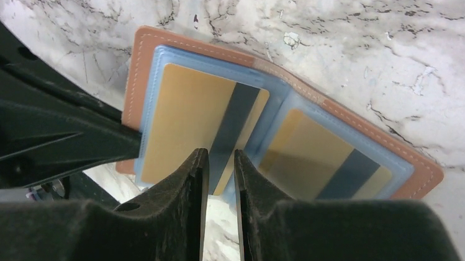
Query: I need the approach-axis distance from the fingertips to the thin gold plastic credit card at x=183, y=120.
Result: 0.5 inches
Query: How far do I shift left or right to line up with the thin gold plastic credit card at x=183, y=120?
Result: left 0.8 inches
